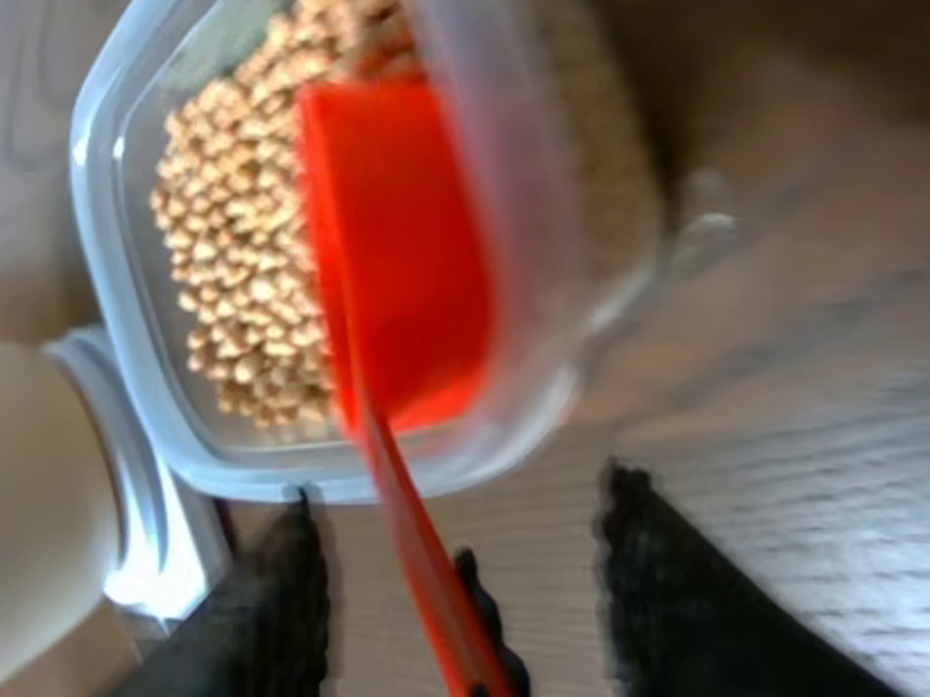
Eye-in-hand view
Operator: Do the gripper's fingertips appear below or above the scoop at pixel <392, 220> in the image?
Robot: below
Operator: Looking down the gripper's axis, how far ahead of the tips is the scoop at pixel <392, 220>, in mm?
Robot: about 37 mm
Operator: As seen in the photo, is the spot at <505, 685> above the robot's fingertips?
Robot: nope
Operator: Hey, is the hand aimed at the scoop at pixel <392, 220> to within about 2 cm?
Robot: nope
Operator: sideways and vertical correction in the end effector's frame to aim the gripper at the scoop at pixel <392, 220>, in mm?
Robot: left by 8 mm / up by 33 mm
